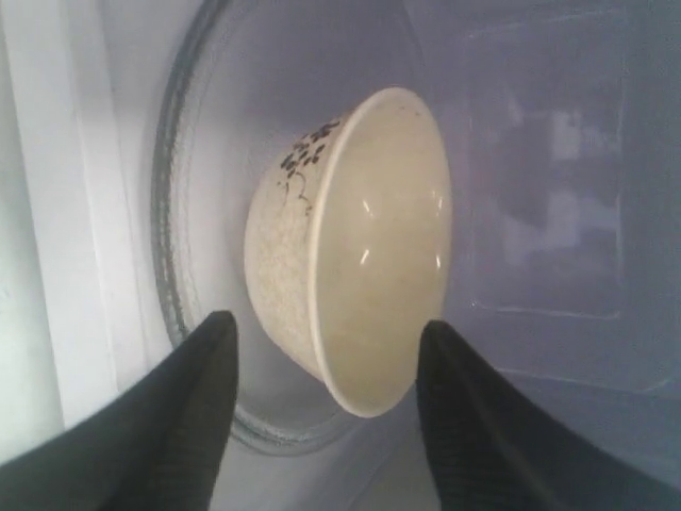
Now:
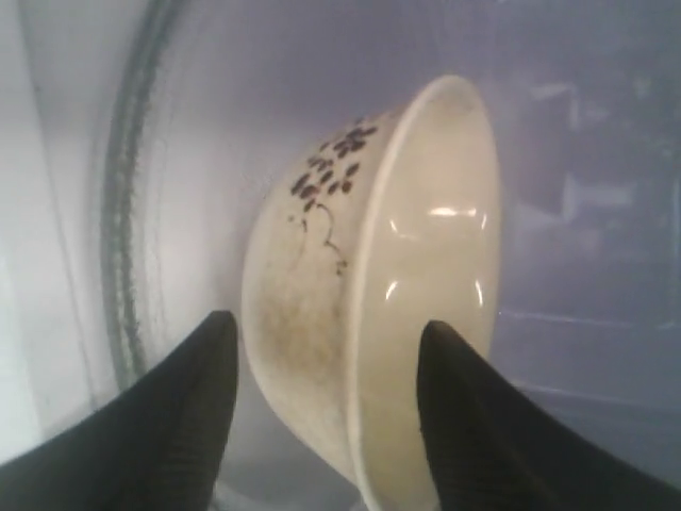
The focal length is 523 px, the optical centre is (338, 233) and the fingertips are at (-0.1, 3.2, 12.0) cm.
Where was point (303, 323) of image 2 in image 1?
[283, 251]
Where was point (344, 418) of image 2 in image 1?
[307, 312]
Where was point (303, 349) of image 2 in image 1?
[283, 269]
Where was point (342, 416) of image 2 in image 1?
[306, 311]
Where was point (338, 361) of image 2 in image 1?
[305, 274]
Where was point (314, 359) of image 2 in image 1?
[290, 274]
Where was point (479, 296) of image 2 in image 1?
[437, 263]
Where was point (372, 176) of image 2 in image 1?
[330, 150]
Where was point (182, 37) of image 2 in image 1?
[209, 55]
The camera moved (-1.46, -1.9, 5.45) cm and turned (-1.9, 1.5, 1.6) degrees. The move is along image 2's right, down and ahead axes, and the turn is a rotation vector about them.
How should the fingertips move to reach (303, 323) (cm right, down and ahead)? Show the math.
Match in image 1: (283, 251)
Lens distortion: small
With the camera's turn undone = (283, 251) rotated by (1.9, -1.5, -1.6) degrees = (269, 235)
Shift in y = 235 - 323 = -88 px
Pixels from centre = 235 - 233 = 2 px
Depth = (focal length * move down - pixels from centre * move ahead) / shift = (523 * (-1.9) - 2 * 5.45) / (-88) = (-993.7 - 10.9) / (-88) = -1004.6 / (-88) = 11.4 cm
Right of the camera = (x - centre x) * depth / focal length = (303 - 338) * 11.4 / 523 = -0.8 cm
Down from the camera = (y - centre y) * depth / focal length = (323 - 233) * 11.4 / 523 = 2.0 cm
Offset = (right, down, depth) - fingertips = (-0.8, 2.0, 11.4) - (-0.1, 3.2, 12.0) = (-0.7, -1.2, -0.6) cm
Between the fingers? maybe
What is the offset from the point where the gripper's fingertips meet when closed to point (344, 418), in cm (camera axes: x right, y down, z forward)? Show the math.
Match in image 1: (307, 312)
Lens distortion: small
With the camera's turn undone = (307, 312) rotated by (1.9, -1.5, -1.6) degrees = (295, 295)
Shift in y = 295 - 418 = -123 px
Pixels from centre = 295 - 233 = 62 px
Depth = (focal length * move down - pixels from centre * move ahead) / shift = (523 * (-1.9) - 62 * 5.45) / (-123) = (-993.7 - 337.9) / (-123) = -1331.6 / (-123) = 10.8 cm
Right of the camera = (x - centre x) * depth / focal length = (344 - 338) * 10.8 / 523 = 0.1 cm
Down from the camera = (y - centre y) * depth / focal length = (418 - 233) * 10.8 / 523 = 3.8 cm
Offset = (right, down, depth) - fingertips = (0.1, 3.8, 10.8) - (-0.1, 3.2, 12.0) = (0.2, 0.6, -1.2) cm
Between the fingers? yes
